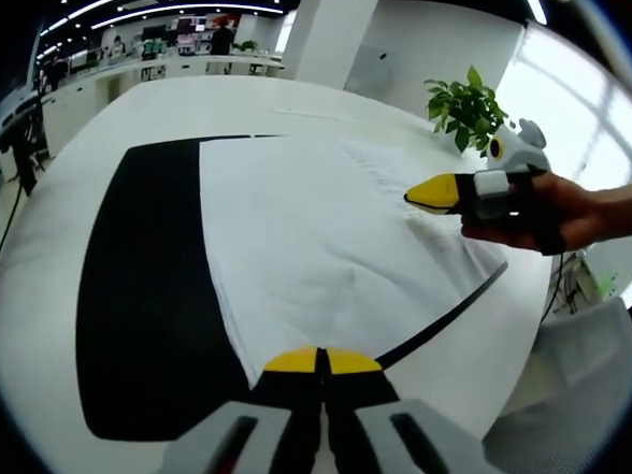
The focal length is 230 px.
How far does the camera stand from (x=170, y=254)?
0.451 ft

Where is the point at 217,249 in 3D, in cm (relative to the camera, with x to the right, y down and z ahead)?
(-7.0, 0.9, 15.0)

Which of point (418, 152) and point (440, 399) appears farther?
point (418, 152)

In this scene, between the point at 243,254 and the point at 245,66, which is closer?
the point at 243,254

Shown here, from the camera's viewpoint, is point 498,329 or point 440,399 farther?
point 498,329

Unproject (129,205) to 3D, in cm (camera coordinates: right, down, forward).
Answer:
(-17.1, -3.0, 15.4)

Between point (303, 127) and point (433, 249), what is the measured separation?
307mm

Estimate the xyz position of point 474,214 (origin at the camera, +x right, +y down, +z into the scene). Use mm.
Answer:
(149, -23, 175)

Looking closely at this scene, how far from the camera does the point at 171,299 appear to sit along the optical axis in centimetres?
11.7

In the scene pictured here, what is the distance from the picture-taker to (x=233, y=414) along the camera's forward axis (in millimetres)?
49

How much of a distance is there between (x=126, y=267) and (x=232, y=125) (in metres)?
0.285

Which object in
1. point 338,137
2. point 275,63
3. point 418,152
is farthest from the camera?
point 275,63

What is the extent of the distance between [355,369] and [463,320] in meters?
0.149

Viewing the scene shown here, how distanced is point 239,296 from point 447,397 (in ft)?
0.537

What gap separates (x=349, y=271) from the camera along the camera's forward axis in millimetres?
165

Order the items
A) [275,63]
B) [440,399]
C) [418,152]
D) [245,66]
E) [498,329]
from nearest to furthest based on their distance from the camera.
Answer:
[440,399] < [498,329] < [418,152] < [275,63] < [245,66]

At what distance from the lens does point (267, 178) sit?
224mm

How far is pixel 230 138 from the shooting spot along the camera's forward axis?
0.924ft

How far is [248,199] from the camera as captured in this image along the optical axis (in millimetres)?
196

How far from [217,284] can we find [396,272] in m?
0.135

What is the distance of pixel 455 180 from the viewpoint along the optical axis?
169 mm

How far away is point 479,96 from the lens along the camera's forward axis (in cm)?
56.9

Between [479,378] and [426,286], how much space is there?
10.2 cm
